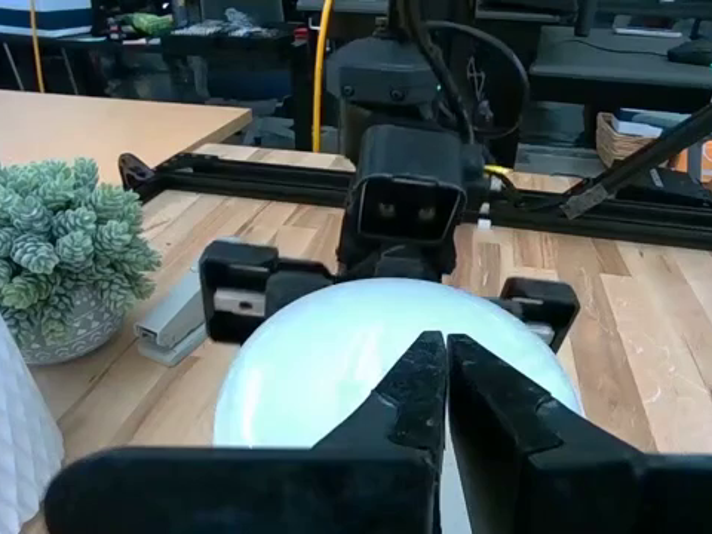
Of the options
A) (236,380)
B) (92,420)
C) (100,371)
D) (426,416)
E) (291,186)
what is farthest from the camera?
(291,186)

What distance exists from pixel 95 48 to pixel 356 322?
221.6 cm

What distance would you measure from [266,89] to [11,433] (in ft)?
7.195

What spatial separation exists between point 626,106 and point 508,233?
18.25 inches

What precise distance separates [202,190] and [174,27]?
5.555ft

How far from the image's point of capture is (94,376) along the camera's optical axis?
1.180 ft

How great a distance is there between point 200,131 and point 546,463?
0.888 m

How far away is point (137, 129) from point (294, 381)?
0.869m

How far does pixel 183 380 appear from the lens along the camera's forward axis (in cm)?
35.5

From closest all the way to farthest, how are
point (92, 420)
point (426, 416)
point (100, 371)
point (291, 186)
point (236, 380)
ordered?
point (426, 416), point (236, 380), point (92, 420), point (100, 371), point (291, 186)

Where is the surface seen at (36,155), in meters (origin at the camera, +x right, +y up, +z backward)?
(-0.475, 0.167, -0.745)

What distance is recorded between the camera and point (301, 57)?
1.939m

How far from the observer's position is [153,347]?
1.222ft

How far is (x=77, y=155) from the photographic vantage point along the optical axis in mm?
747

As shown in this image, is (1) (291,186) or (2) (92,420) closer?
(2) (92,420)

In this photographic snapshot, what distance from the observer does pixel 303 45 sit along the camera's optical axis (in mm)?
1914

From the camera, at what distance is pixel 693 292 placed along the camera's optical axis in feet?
1.457

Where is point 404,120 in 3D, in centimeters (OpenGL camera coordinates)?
(2.4, 7.0, -23.1)

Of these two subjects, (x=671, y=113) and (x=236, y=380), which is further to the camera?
(x=671, y=113)

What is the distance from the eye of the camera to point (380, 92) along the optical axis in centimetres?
24.7

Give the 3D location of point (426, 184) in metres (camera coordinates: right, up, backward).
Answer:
(0.031, 0.036, -0.207)

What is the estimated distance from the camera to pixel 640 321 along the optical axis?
40.9 cm

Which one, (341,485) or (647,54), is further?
(647,54)
